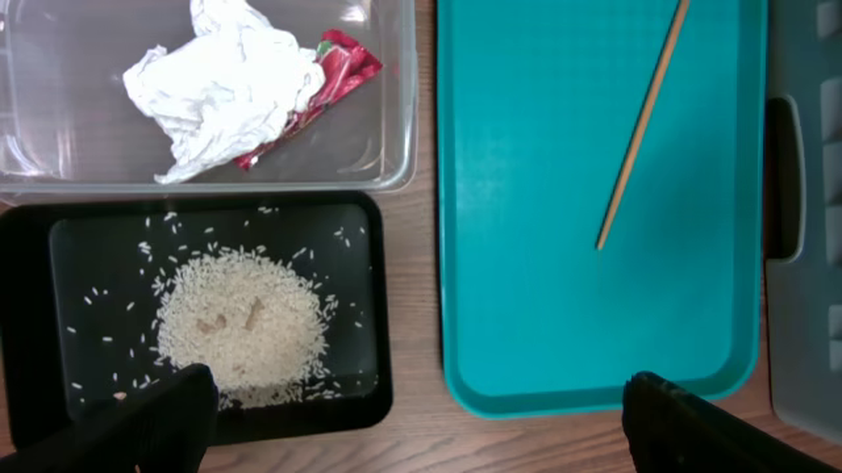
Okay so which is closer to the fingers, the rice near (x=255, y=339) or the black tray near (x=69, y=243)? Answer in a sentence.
It's the rice.

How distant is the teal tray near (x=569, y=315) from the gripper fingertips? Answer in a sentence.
The gap is 32.6 centimeters.

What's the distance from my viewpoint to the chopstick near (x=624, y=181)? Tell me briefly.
38.5 centimeters.

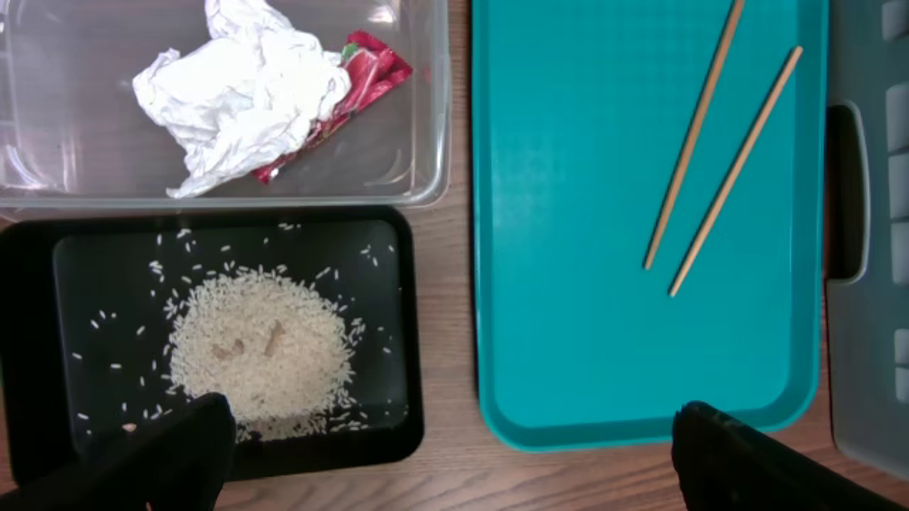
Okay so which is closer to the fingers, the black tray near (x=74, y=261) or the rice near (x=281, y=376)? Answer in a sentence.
It's the rice.

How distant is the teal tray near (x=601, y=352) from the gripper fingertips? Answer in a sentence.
The gap is 32.2 centimeters.

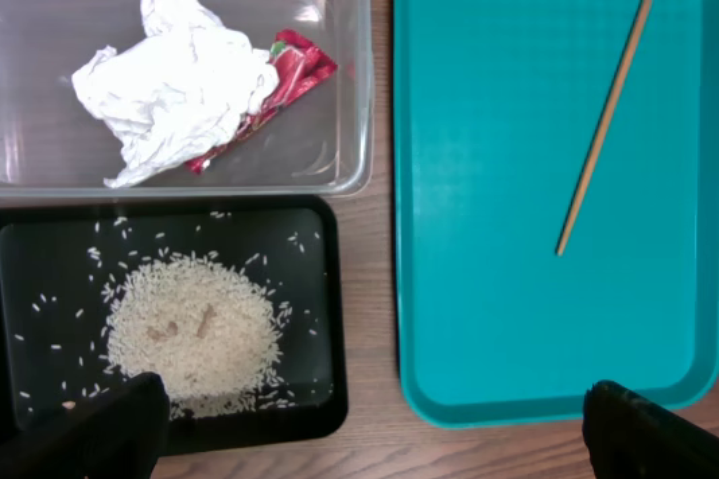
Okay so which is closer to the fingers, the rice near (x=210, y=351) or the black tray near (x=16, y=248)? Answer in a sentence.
It's the rice.

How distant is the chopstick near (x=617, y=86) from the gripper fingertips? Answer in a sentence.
The gap is 40.0 centimeters.

